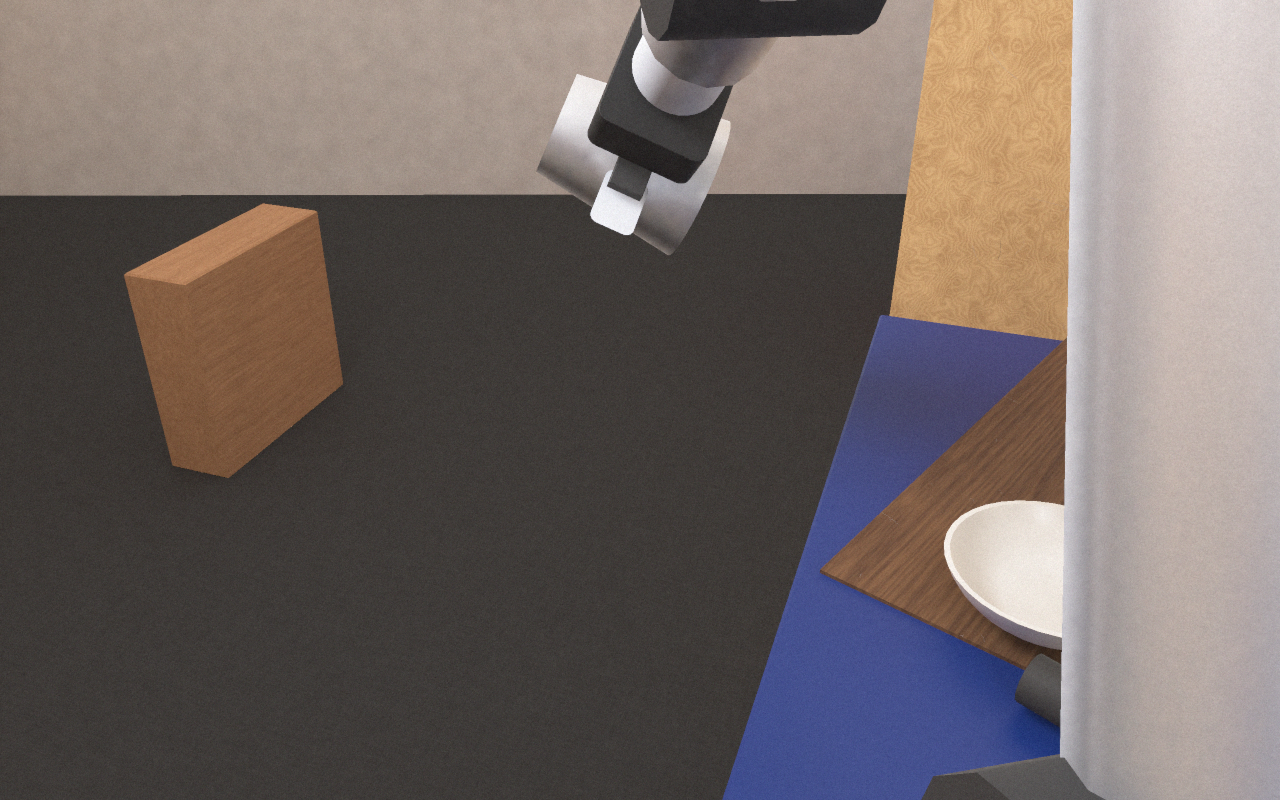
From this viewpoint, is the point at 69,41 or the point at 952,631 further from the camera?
the point at 69,41

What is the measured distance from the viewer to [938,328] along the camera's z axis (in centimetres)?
83.1

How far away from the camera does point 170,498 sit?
2179mm

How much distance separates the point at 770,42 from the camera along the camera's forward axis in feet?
1.498

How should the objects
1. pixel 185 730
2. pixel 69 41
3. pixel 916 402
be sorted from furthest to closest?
pixel 69 41, pixel 185 730, pixel 916 402

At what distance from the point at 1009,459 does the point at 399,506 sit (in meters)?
1.681

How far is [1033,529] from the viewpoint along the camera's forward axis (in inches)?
22.38

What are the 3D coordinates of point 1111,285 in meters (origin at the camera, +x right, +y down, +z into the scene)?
(0.065, -0.016, 0.144)

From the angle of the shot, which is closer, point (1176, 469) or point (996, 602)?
point (1176, 469)

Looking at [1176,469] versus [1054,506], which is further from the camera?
[1054,506]

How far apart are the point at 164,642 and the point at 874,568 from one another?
1.599m

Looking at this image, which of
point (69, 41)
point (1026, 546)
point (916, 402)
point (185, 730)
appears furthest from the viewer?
point (69, 41)

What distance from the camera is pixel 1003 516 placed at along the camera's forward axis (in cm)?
56.8

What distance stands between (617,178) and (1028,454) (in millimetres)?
327

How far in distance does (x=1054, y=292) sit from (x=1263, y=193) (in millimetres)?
1015

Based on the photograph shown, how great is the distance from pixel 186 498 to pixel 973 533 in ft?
6.492

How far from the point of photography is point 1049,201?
1.032 metres

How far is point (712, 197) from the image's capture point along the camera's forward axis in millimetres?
3876

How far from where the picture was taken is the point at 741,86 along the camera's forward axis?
12.189ft

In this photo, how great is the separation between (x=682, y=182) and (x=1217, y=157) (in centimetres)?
42.7

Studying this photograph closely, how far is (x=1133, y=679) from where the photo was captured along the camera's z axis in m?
0.149

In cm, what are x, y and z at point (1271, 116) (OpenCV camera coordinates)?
(7.4, -3.3, 12.3)

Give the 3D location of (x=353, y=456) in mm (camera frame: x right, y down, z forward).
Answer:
(-639, 126, 2325)
